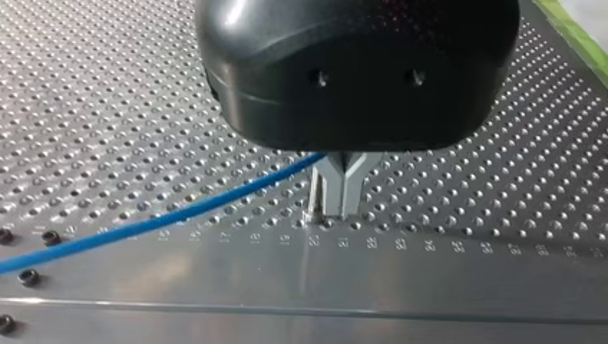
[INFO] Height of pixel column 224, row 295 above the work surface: 0.0 in
